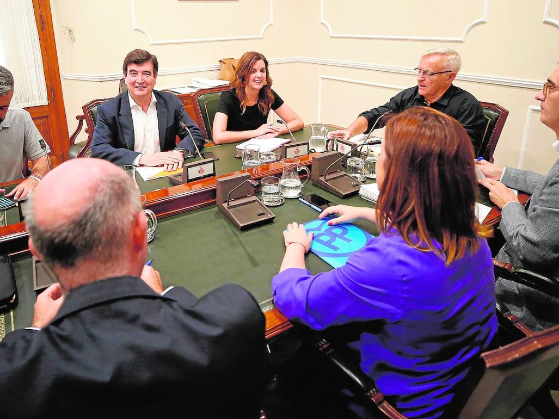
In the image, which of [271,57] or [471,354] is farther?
[271,57]

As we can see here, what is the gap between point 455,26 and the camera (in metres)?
3.47

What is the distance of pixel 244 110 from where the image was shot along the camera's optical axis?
9.89ft

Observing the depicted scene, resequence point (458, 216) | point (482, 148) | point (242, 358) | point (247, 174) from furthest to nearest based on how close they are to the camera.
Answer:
point (482, 148) > point (247, 174) > point (458, 216) > point (242, 358)

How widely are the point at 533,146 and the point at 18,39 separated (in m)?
4.37

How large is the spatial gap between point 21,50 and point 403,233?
4.08 m

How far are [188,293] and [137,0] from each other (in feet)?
12.2

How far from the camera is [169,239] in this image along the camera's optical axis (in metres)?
1.51

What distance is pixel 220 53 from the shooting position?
14.9ft

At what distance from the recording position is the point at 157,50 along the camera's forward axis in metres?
4.15

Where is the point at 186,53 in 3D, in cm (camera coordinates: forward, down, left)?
(433, -157, 93)

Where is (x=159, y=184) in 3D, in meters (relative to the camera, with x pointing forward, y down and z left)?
(2.01, -0.12, 0.56)

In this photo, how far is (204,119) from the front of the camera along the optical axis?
3076 mm

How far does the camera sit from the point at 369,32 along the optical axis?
4.17m

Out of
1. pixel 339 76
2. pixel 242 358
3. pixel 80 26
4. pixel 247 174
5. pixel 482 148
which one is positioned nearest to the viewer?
pixel 242 358

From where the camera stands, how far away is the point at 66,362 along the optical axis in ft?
2.16

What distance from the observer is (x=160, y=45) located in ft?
13.6

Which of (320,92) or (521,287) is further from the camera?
(320,92)

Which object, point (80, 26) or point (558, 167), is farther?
point (80, 26)

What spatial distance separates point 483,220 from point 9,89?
7.43ft

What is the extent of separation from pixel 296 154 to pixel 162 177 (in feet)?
2.26

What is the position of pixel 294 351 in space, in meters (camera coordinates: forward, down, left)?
(1.55, 0.52, -0.05)

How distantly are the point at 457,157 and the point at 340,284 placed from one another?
40 cm
